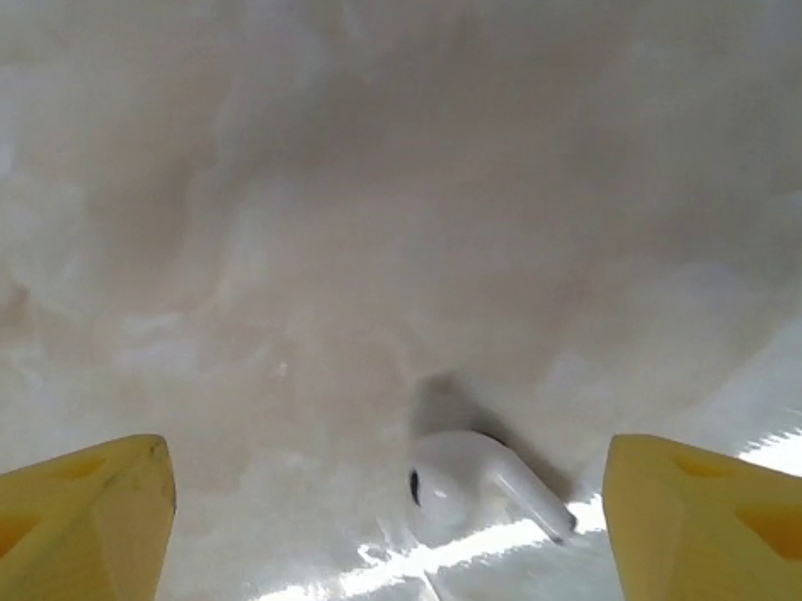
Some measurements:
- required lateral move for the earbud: Right.
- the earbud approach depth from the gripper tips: 2.0 cm.
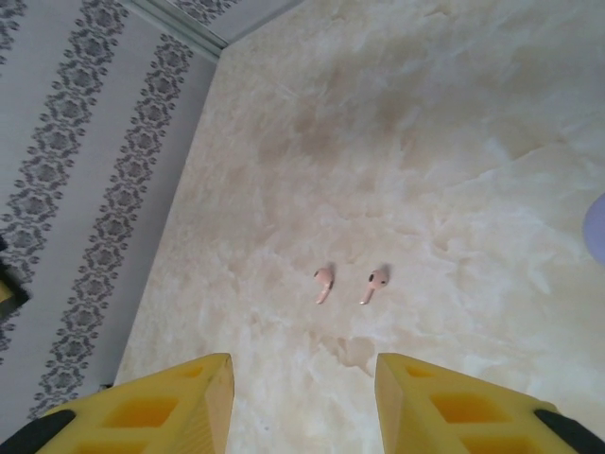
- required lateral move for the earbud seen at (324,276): Right.
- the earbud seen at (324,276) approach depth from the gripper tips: 21.6 cm.
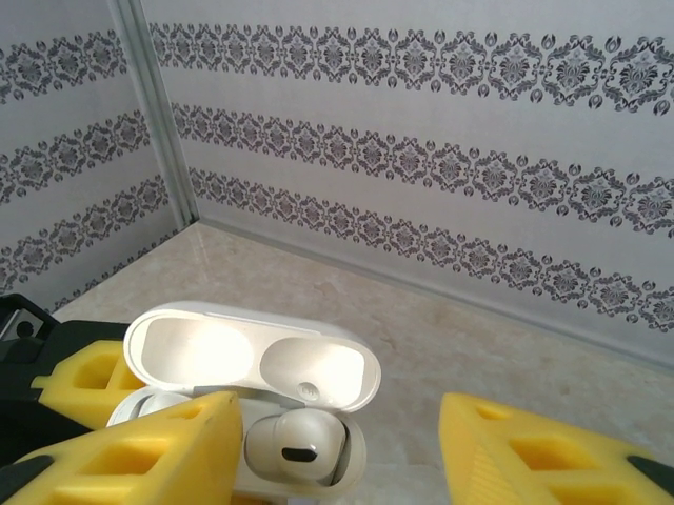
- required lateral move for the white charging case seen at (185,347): Left.
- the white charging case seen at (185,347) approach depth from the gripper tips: 1.1 cm.
